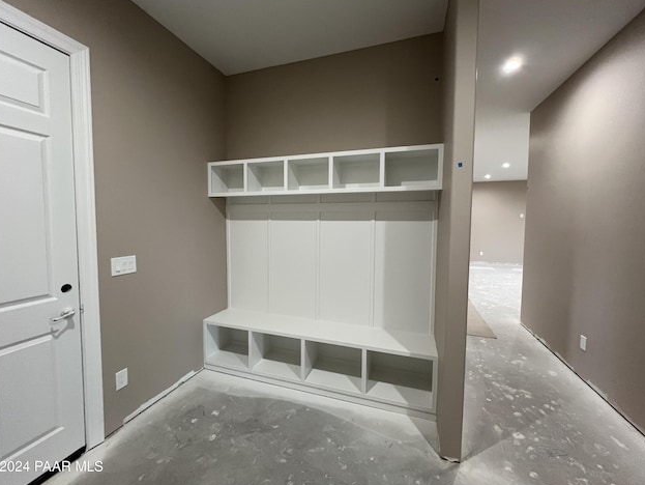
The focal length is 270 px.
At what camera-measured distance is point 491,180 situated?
30.4 feet

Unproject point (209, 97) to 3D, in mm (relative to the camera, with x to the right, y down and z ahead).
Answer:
(-1077, -1374, 2580)

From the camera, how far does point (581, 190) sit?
2.62 meters

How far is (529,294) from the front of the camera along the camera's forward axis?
3663mm

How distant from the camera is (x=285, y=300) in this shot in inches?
107

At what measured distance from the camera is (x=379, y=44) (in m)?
2.30

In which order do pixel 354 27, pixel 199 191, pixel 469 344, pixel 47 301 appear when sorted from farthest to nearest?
1. pixel 469 344
2. pixel 199 191
3. pixel 354 27
4. pixel 47 301

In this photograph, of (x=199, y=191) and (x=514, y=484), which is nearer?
(x=514, y=484)

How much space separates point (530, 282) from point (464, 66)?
3.26 meters

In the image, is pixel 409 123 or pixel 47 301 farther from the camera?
pixel 409 123

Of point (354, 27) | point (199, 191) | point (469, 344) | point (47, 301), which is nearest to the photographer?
point (47, 301)

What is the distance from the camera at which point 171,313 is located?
2239 millimetres

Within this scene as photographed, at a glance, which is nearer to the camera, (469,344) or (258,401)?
(258,401)

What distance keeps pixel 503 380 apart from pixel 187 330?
113 inches

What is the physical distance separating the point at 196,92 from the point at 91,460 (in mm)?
2752

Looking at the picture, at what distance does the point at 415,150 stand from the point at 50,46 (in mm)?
2264

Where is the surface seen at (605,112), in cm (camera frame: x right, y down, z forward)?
(234, -108, 230)

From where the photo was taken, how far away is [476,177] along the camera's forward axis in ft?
28.2

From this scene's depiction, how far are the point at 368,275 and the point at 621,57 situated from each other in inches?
100

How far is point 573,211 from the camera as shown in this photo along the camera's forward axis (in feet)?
9.02

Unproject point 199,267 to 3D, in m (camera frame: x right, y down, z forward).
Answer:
(-1.14, 0.23, 2.52)

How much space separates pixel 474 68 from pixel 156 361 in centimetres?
286

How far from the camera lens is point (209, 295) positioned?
8.70 feet
